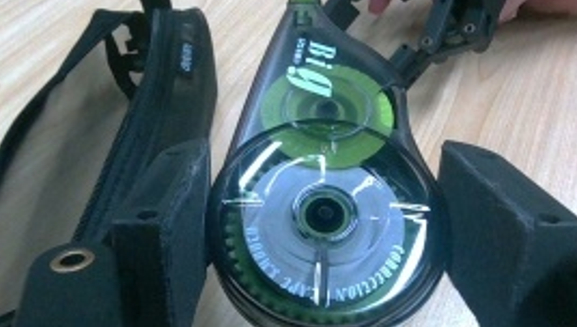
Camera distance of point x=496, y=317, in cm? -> about 7.9 cm
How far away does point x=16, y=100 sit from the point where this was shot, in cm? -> about 29.8 cm
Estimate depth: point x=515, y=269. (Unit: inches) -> about 2.9 in
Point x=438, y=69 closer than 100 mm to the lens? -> no
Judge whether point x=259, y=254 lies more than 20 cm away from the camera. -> no
